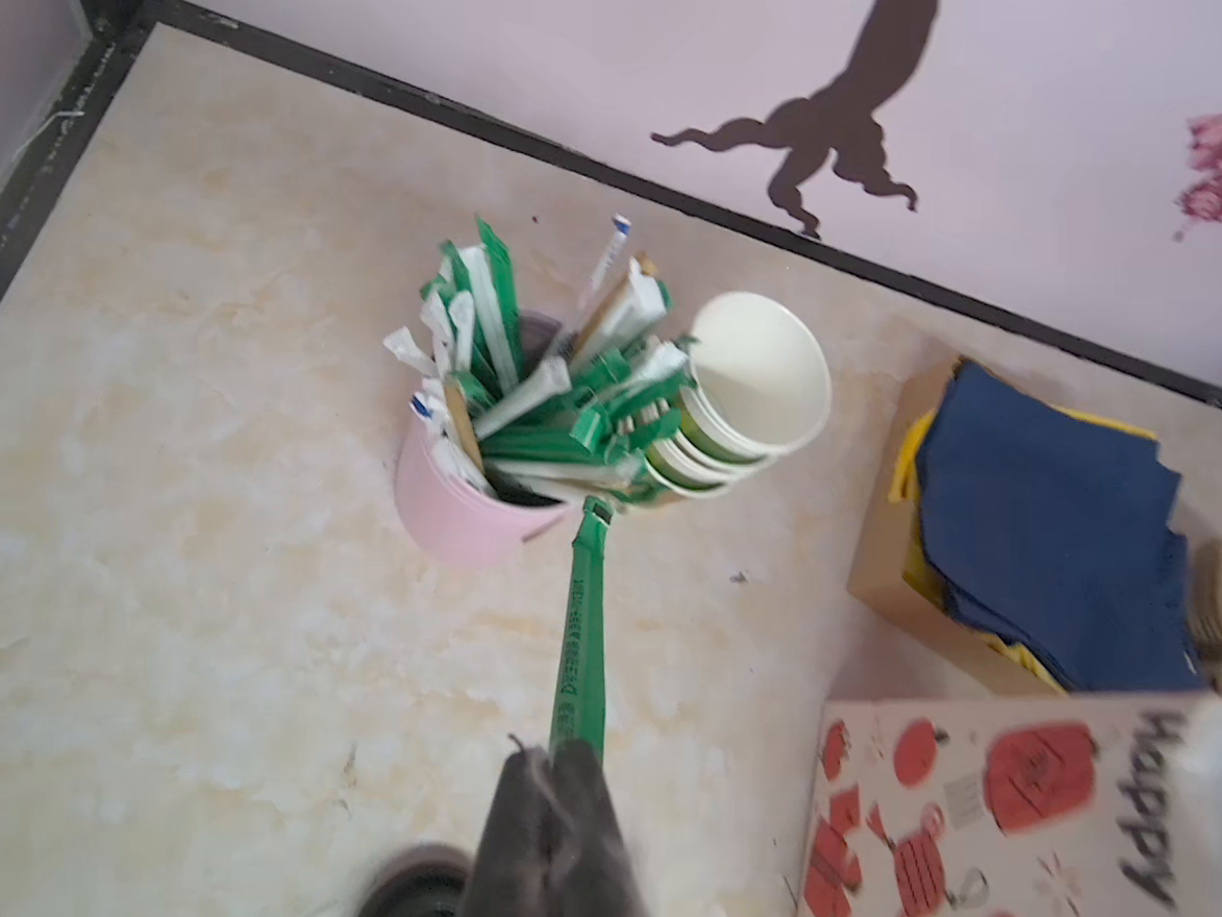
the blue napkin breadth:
22.7 cm
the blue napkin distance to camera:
54.4 cm
